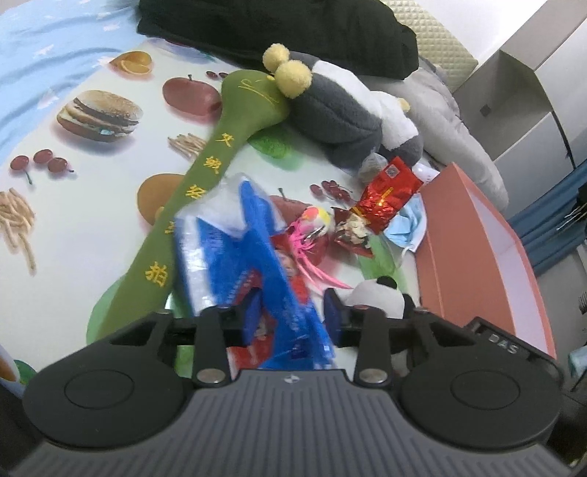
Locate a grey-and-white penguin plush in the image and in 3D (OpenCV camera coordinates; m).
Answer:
(341, 109), at (0.061, -0.154, 0.323)

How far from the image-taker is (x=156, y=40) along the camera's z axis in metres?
0.344

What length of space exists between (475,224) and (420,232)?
83 millimetres

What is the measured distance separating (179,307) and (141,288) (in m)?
0.033

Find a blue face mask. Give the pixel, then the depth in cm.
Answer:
[407,228], 38.4 cm

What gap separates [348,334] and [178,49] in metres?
0.477

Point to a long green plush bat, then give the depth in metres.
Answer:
(203, 188), 0.210 metres

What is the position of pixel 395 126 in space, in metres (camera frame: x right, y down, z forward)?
(0.165, -0.167, 0.397)

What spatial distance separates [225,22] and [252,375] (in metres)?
0.507

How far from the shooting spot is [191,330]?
8.9 cm

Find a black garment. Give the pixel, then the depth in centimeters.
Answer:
[293, 33], 40.2 centimeters

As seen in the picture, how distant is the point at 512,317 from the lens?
0.663 feet

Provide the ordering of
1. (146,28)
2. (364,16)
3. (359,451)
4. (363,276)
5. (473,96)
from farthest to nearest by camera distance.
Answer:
(473,96) → (364,16) → (146,28) → (363,276) → (359,451)

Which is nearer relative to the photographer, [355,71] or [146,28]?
[146,28]

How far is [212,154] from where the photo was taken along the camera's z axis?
0.759 feet

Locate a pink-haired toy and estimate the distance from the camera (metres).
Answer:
[312,235], 0.273 metres

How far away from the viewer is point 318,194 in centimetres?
34.1

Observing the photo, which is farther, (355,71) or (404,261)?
(355,71)

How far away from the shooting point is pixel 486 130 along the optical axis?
1.678 metres

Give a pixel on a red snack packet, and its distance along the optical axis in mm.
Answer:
(386, 198), 359 mm

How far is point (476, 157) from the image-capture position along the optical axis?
0.719 meters

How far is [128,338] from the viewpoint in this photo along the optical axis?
75 millimetres

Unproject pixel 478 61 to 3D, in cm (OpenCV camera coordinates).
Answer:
(140.5, -127.5, 141.2)
